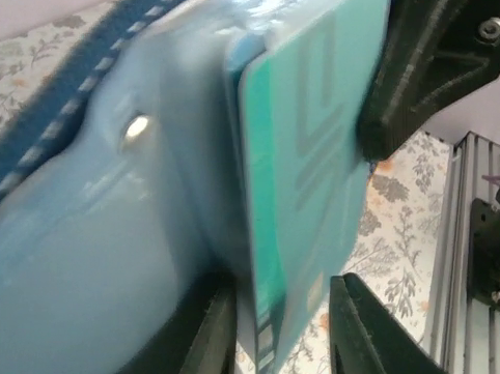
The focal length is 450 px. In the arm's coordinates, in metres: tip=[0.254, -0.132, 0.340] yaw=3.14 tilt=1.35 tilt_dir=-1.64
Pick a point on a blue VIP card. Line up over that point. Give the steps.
Blue VIP card: pixel (306, 80)
Where the gripper would land: (285, 298)
Error right in the image: about -0.011 m, after correcting for the viewing angle (in raw pixels, the point is right of the landing spot)
Error up in the image: about 0.004 m
Image right, in the arm's axes = (cos(yaw), sin(yaw)) = (cos(3.14), sin(3.14)) = (-1.000, 0.002)
Image up, in the arm's axes = (-sin(yaw), cos(yaw)) = (-0.002, -1.000)
Move = error right * image right + error up * image up = -0.011 * (-1.000, 0.002) + 0.004 * (-0.002, -1.000) = (0.011, -0.004) m
New position = tip + move = (0.254, -0.132) + (0.011, -0.004) = (0.265, -0.136) m
Length of the move = sqrt(0.011^2 + (-0.004)^2) = 0.012 m
Lined up already (within 0.02 m)? 0.012 < 0.02, so yes
